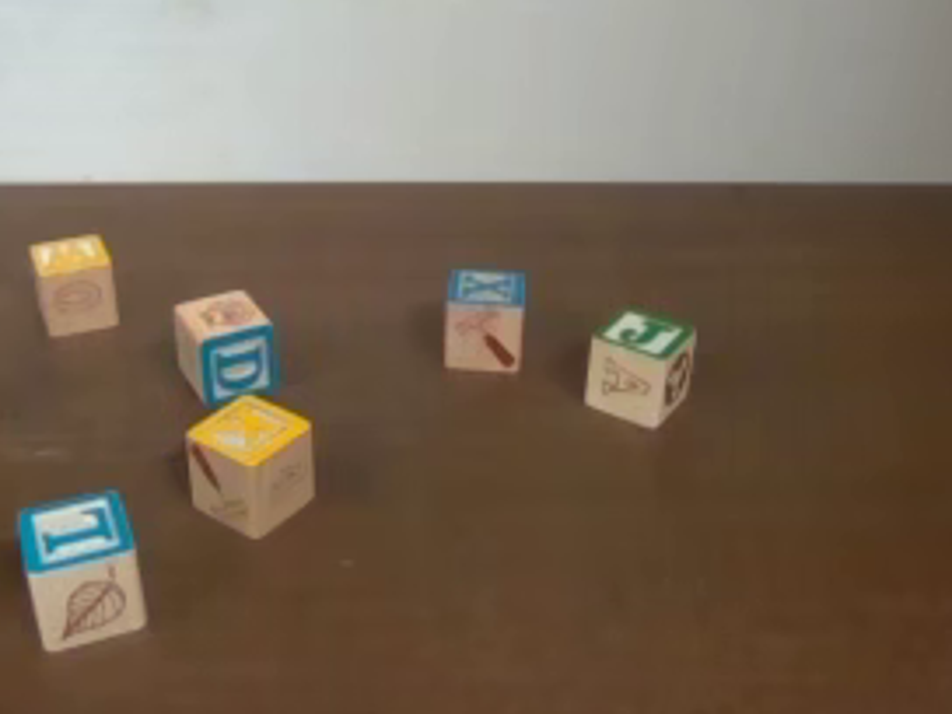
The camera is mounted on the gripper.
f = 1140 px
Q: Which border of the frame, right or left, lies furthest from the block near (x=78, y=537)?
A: Right
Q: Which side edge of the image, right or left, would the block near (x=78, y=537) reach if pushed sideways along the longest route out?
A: Right
